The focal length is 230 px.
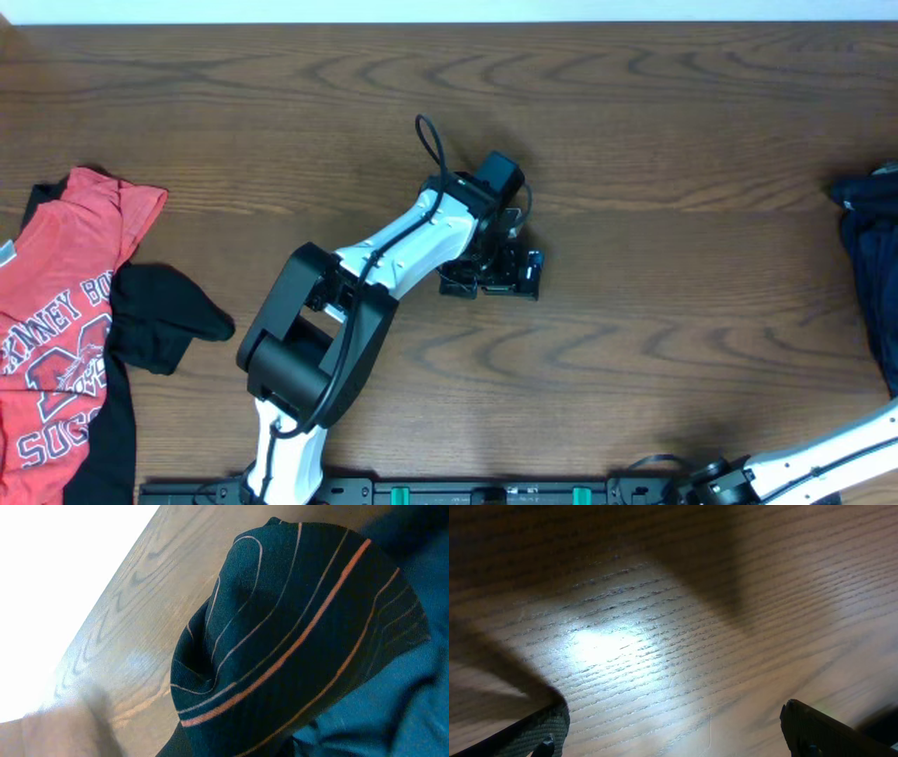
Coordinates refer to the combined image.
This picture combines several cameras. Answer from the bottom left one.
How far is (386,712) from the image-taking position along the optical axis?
0.201 metres

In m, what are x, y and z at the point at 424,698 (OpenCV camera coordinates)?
(0.165, 0.056, 0.184)

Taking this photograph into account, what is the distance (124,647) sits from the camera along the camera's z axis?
55.3 cm

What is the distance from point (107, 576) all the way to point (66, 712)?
51.6cm

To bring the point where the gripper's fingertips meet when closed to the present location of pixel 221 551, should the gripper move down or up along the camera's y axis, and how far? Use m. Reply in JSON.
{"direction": "up", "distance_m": 0.164}

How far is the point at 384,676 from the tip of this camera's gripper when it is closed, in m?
0.180

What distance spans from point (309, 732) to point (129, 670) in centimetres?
43.3

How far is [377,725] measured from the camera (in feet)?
0.673

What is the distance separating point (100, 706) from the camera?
2.054 ft

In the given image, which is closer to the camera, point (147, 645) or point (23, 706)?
point (147, 645)

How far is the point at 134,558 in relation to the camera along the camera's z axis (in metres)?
0.535

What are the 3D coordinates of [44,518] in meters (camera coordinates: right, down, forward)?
(-0.347, -0.218, 0.440)

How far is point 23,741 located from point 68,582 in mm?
1015

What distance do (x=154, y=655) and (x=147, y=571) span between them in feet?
0.607

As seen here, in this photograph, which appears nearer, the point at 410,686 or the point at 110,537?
the point at 410,686

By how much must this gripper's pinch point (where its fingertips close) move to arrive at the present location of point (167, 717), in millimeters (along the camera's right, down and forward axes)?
(-107, 139, 354)

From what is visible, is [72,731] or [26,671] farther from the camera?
[26,671]

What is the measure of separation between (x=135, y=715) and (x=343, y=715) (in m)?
0.450

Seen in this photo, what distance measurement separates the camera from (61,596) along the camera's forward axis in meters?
0.609

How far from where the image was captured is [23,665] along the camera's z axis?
811mm

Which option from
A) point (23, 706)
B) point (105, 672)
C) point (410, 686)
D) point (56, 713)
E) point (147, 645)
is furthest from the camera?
point (23, 706)

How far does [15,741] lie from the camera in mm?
1081

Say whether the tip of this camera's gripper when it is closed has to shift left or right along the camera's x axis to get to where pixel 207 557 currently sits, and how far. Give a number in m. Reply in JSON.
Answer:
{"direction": "left", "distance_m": 0.025}

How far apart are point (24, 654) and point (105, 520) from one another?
1.966ft

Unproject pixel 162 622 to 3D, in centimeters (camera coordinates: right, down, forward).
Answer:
(-12.2, -1.6, 46.5)

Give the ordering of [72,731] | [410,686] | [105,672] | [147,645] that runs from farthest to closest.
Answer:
1. [72,731]
2. [105,672]
3. [147,645]
4. [410,686]

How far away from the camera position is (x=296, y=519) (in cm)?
29.8
